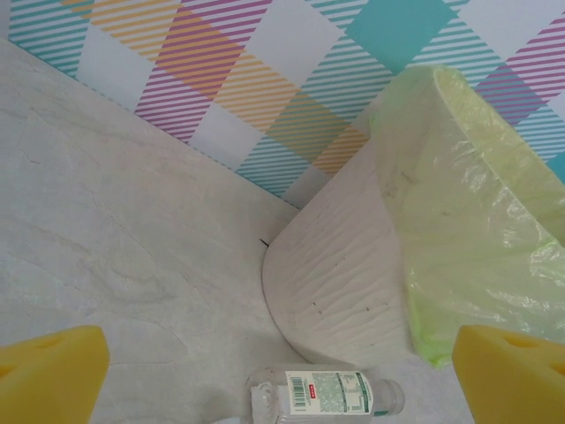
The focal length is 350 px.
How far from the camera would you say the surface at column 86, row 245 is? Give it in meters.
0.352
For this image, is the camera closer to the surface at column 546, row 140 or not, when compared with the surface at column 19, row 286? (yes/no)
no
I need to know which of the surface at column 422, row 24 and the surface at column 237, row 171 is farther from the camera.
surface at column 237, row 171
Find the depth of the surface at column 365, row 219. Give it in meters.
0.316
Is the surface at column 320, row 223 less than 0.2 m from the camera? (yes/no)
no
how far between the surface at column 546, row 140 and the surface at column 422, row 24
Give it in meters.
0.251
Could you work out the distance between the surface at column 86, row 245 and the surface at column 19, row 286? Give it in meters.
0.068
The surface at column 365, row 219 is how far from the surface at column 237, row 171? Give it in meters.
0.300
